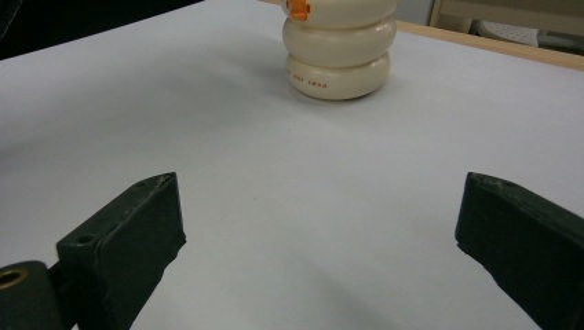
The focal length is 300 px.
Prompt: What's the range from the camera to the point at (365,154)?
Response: 8.9 in

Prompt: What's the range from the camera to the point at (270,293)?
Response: 6.0 in

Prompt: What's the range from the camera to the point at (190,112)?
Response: 11.2 in

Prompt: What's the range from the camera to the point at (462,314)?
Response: 5.5 in

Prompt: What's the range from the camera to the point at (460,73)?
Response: 12.1 in

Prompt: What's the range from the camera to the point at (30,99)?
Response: 12.7 in

